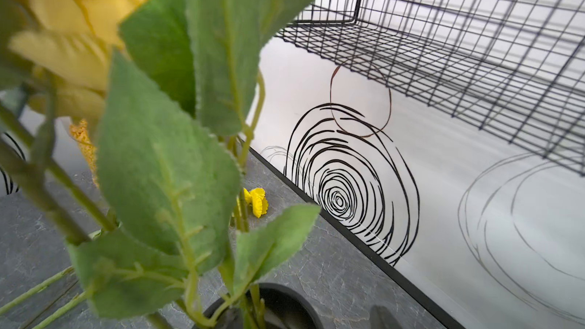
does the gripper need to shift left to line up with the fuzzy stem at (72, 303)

yep

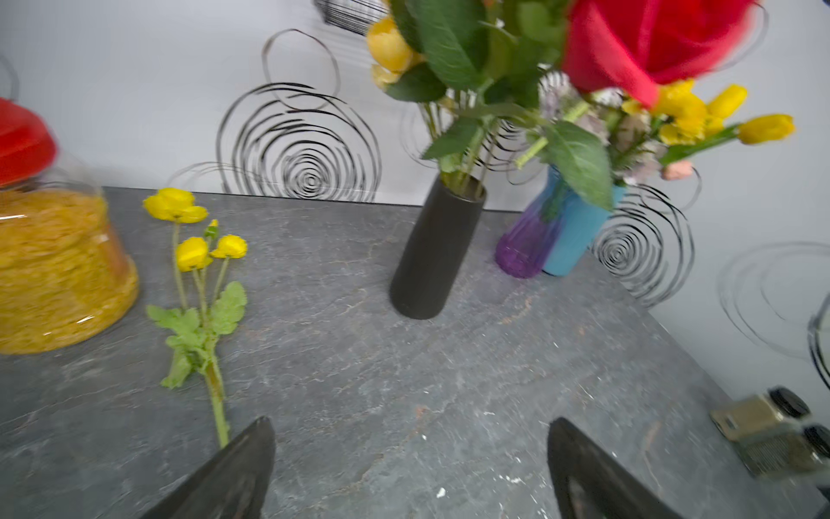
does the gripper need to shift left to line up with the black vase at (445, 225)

nope

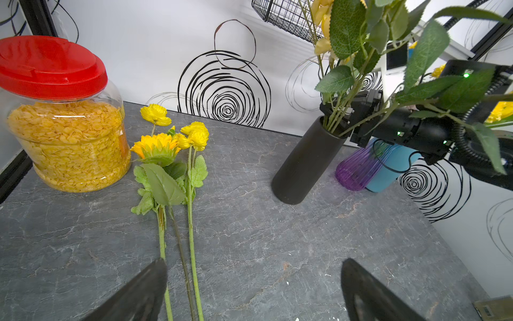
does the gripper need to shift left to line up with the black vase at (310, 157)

nope

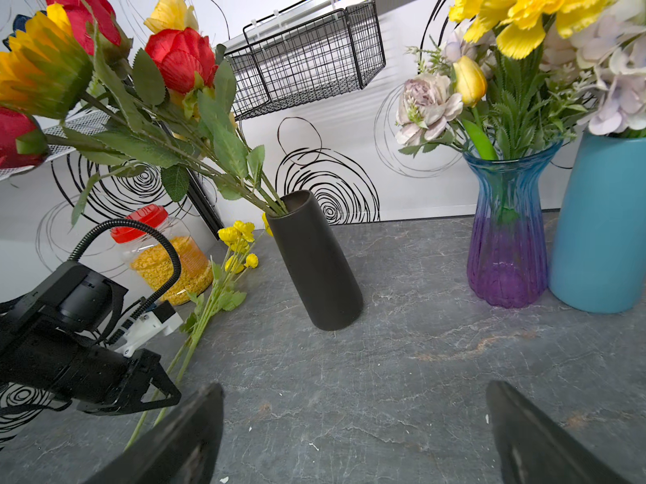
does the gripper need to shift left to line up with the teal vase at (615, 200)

nope

